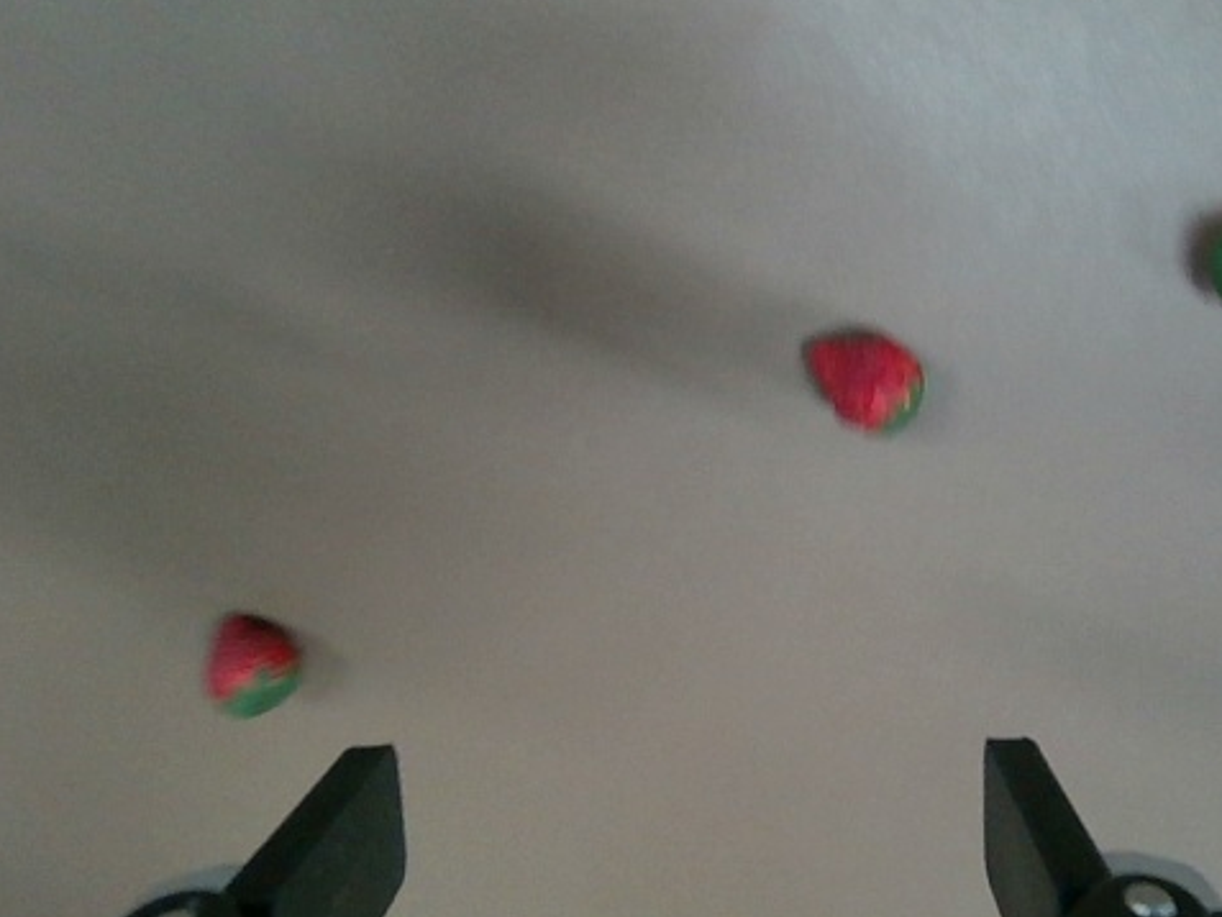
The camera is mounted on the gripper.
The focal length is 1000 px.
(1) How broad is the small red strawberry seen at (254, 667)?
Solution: 31mm
